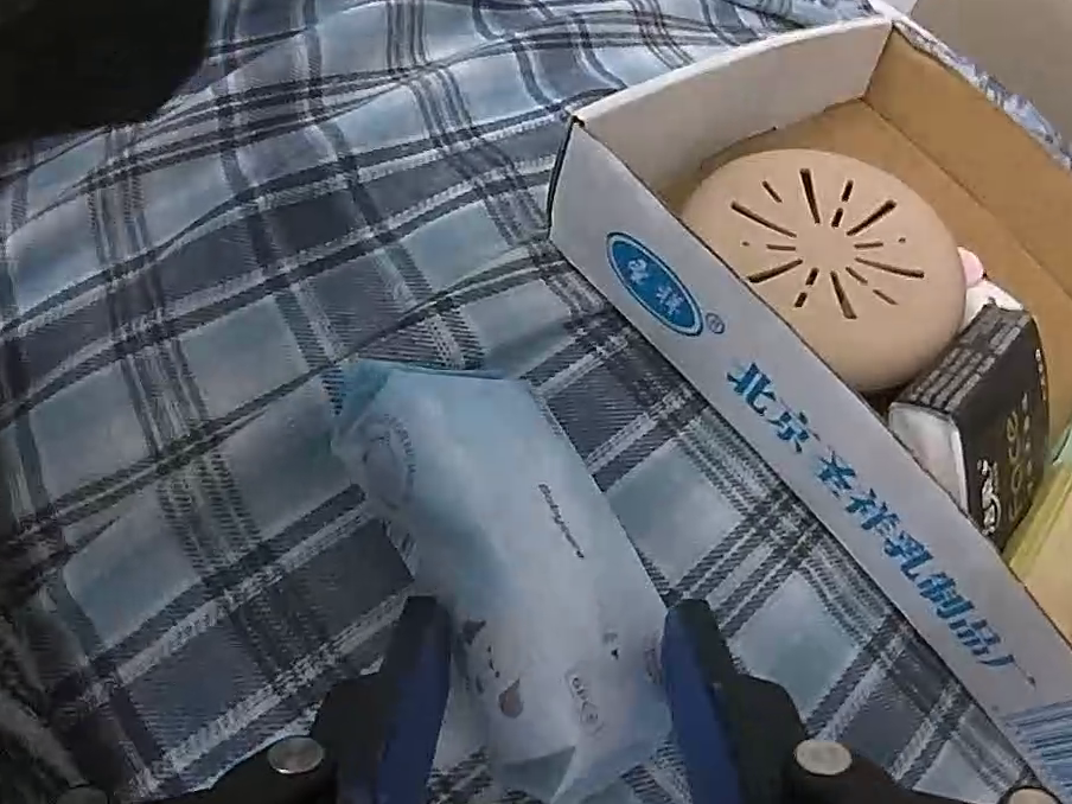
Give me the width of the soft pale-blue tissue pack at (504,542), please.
3.5 centimeters

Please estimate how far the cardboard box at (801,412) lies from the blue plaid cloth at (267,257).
13.5 centimeters

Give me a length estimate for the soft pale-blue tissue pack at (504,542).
7.8 centimeters

